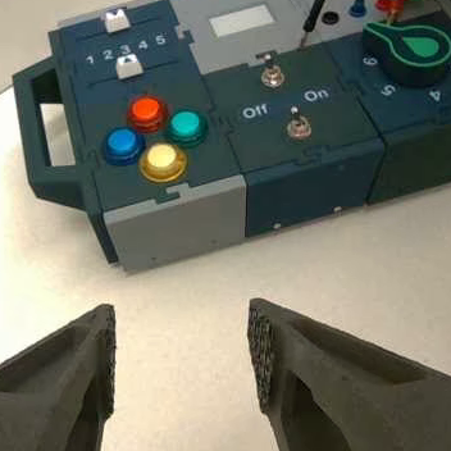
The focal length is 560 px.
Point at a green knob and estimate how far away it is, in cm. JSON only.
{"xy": [413, 48], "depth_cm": 38.8}
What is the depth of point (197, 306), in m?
0.427
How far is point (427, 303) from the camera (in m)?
0.405
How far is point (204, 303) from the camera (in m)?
0.428
